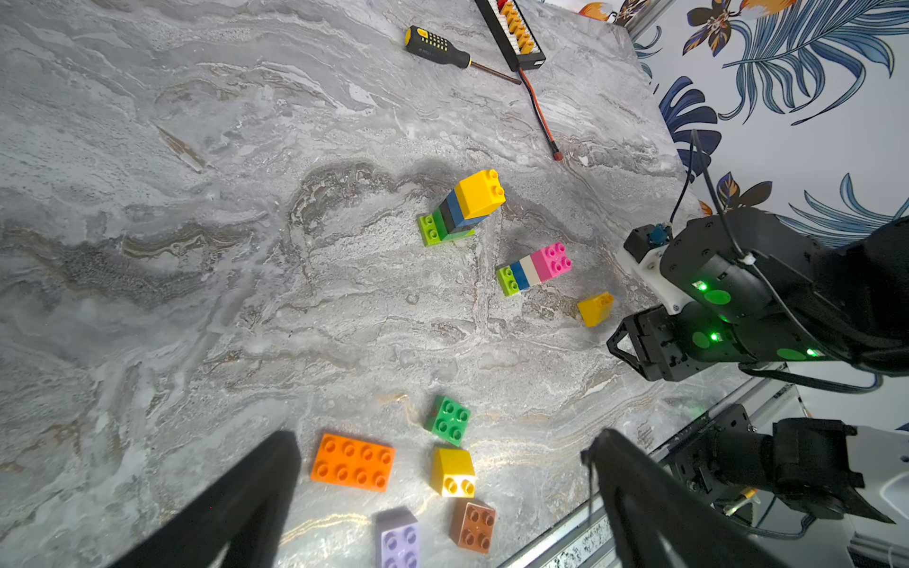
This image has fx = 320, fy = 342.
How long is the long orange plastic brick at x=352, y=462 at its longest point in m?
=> ~0.062 m
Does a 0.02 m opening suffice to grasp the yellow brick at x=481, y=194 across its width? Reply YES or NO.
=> NO
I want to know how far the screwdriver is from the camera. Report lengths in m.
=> ~0.411 m
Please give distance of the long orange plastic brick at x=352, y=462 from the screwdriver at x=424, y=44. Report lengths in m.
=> ~0.450 m
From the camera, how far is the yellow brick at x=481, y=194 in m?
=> ~0.291 m
